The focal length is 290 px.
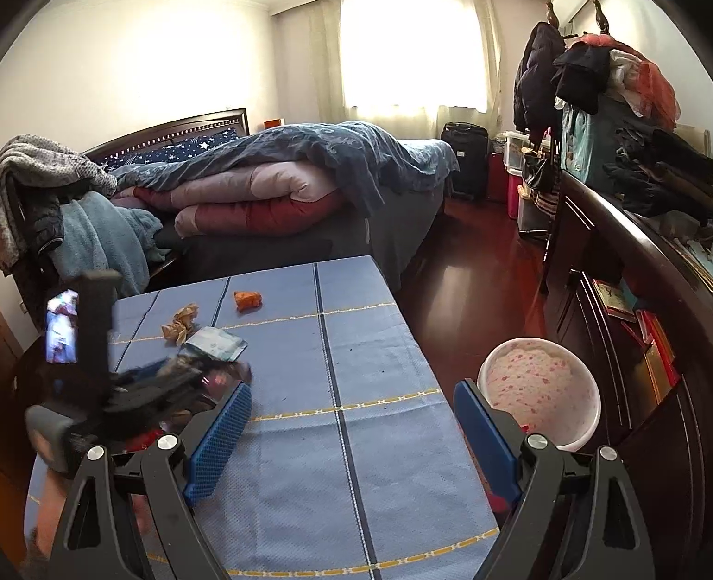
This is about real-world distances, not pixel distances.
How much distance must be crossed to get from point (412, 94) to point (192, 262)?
9.055 feet

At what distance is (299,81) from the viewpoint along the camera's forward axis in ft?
8.857

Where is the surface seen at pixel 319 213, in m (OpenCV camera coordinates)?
(-0.075, -0.159, 0.572)

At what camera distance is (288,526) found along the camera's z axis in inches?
6.37

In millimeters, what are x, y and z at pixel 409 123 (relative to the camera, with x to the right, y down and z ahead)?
(562, -1767, 2606)

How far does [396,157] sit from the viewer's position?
2.550 feet

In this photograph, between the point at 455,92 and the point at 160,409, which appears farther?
the point at 455,92

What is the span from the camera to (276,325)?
0.373m

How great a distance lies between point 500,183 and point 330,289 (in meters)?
2.508

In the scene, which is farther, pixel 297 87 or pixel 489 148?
pixel 297 87

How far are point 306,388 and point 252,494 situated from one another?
12.8 centimetres

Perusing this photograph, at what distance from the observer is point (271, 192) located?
22.35 inches

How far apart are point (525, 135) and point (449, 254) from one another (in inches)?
50.05

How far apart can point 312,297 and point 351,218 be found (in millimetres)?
267

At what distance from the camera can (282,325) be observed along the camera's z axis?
14.67 inches

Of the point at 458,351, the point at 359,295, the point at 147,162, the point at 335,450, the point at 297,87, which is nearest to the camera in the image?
the point at 335,450

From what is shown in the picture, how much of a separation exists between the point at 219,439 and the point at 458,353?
101.5 cm

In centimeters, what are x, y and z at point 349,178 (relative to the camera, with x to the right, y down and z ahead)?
(-1.4, -22.2, 53.6)

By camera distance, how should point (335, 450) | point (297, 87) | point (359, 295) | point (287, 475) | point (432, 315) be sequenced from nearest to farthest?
point (287, 475) < point (335, 450) < point (359, 295) < point (432, 315) < point (297, 87)

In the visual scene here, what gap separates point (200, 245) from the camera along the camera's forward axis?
0.751 m

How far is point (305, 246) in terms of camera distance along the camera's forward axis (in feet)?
1.998

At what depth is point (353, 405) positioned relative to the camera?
264 mm

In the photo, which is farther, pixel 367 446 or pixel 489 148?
pixel 489 148
